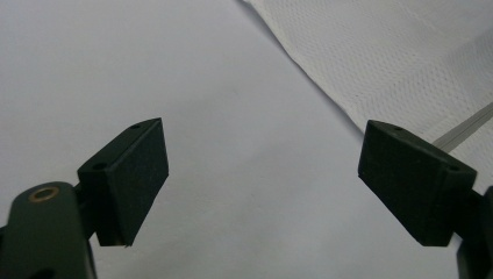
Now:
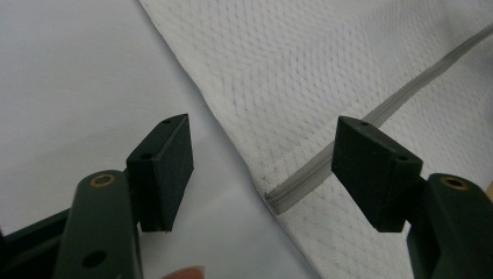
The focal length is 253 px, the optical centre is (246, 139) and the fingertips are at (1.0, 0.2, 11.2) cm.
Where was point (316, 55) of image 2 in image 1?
[413, 85]
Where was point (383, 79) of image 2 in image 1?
[471, 98]
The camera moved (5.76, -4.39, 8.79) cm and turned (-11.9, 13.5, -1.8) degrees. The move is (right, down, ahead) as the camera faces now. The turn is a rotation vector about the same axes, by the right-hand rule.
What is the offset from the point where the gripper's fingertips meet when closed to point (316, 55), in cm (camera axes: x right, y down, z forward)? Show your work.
Match in image 1: (413, 85)
Lens distortion: small, but the parallax is too slight for a reliable depth
Depth by eye ≈ 17.6 cm
Right of the camera = (x - centre x) * depth / focal length = (316 - 246) * 17.6 / 253 = 4.9 cm
Down from the camera = (y - centre y) * depth / focal length = (55 - 139) * 17.6 / 253 = -5.8 cm
Offset = (right, down, depth) - fingertips = (4.9, -5.8, 17.6) - (1.0, 0.2, 11.2) = (3.9, -6.0, 6.4) cm
If I closed now, would that point be between the fingertips? no
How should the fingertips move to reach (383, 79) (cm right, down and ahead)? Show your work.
Match in image 1: (471, 98)
Lens distortion: small
Without the rotation = (471, 98) rotated by (11.9, -13.5, 1.8) degrees = (391, 58)
Shift in y = 58 - 79 = -21 px
Pixels from centre = 58 - 139 = -81 px
Depth = (focal length * move down - pixels from centre * move ahead) / shift = (253 * (-4.39) - (-81) * 8.79) / (-21) = (-1110.67 - (-711.99)) / (-21) = -398.68 / (-21) = 19.0 cm
Right of the camera = (x - centre x) * depth / focal length = (383 - 246) * 19.0 / 253 = 10.3 cm
Down from the camera = (y - centre y) * depth / focal length = (79 - 139) * 19.0 / 253 = -4.5 cm
Offset = (right, down, depth) - fingertips = (10.3, -4.5, 19.0) - (1.0, 0.2, 11.2) = (9.3, -4.7, 7.8) cm
If I closed now, would that point be between the fingertips? no
